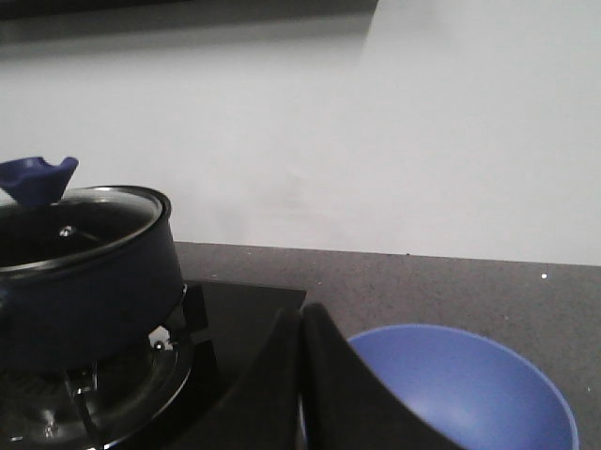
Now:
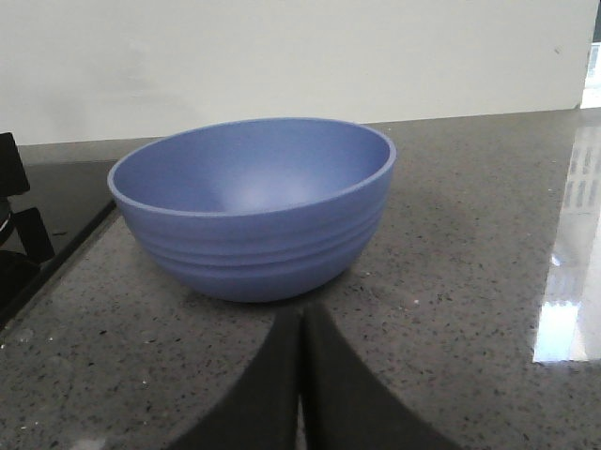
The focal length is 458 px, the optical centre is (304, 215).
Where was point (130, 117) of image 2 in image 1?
[284, 230]
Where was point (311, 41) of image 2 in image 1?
[464, 177]
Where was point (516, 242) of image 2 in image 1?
out of view
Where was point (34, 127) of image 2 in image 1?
[204, 229]
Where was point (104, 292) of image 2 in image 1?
out of view
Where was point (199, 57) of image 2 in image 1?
[353, 185]
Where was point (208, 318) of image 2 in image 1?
out of view
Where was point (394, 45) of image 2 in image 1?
[556, 187]
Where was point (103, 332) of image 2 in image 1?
out of view
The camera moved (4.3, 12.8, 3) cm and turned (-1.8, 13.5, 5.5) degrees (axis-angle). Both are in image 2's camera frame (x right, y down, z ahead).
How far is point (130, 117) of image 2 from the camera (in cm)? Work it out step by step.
Match in image 1: (284, 230)
Lens distortion: small
Corrected for the turn = (284, 230) rotated by (1.8, -13.5, -5.5) degrees = (174, 223)
Disparity in y = 223 - 117 = 106 px
Pixels from centre = 223 - 215 = 8 px
Depth = (focal length · move down - pixels from centre · move ahead) / disparity = (458 · 12.8 - 8 · 3) / 106 = (5862.4 - 24) / 106 = 5838.4 / 106 = 55.1 cm
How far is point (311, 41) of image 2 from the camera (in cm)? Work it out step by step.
Match in image 1: (464, 177)
Lens distortion: small
Corrected for the turn = (464, 177) rotated by (1.8, -13.5, -5.5) degrees = (346, 155)
Disparity in y = 155 - 41 = 114 px
Pixels from centre = 155 - 215 = -60 px
Depth = (focal length · move down - pixels from centre · move ahead) / disparity = (458 · 12.8 - (-60) · 3) / 114 = (5862.4 - (-180)) / 114 = 6042.4 / 114 = 53.0 cm
